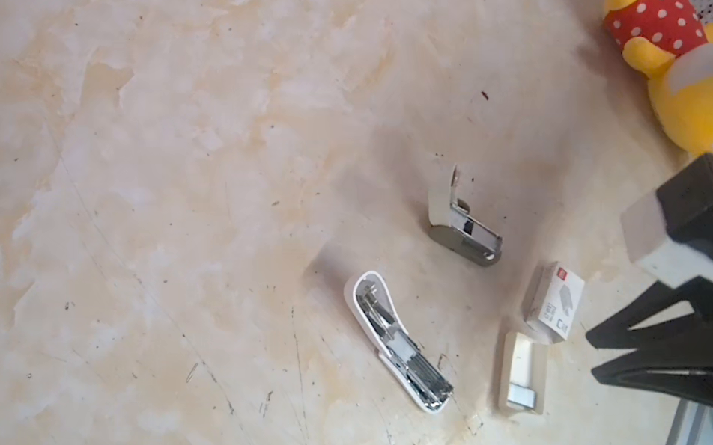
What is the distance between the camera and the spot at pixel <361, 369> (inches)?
13.9
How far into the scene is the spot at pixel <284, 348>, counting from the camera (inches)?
13.2
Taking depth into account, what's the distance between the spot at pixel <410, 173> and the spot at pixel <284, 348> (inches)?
6.7
